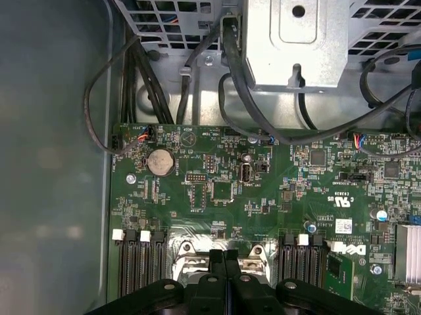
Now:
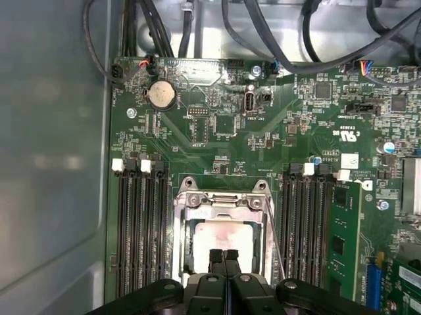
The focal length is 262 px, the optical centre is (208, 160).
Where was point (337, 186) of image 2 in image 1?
[331, 255]
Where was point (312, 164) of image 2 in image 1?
[307, 235]
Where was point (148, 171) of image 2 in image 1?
[148, 240]
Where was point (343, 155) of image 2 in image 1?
[337, 220]
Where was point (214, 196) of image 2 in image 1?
hidden
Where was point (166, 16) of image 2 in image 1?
[165, 78]
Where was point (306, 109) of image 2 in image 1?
[302, 176]
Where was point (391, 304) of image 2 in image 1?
out of view
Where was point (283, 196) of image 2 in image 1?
[279, 260]
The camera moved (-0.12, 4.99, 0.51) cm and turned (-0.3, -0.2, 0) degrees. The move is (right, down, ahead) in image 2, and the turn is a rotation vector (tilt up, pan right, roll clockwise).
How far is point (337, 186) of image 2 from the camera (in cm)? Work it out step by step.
In image 1: (331, 255)
Lens distortion: small
Corrected for the turn = (331, 255) rotated by (0.3, 0.2, 0) degrees = (332, 254)
Shift in y = 254 - 186 = 68 px
Pixels from centre = 254 - 160 = 94 px
Depth = (focal length * move down - pixels from centre * move ahead) / shift = (262 * 4.99 - 94 * 0.51) / 68 = (1307.38 - 47.94) / 68 = 1259.44 / 68 = 18.5 cm
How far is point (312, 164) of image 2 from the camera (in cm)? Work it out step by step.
In image 1: (307, 235)
Lens distortion: small
Corrected for the turn = (307, 235) rotated by (0.3, 0.2, 0) degrees = (308, 234)
Shift in y = 234 - 164 = 70 px
Pixels from centre = 234 - 160 = 74 px
Depth = (focal length * move down - pixels from centre * move ahead) / shift = (262 * 4.99 - 74 * 0.51) / 70 = (1307.38 - 37.74) / 70 = 1269.64 / 70 = 18.1 cm
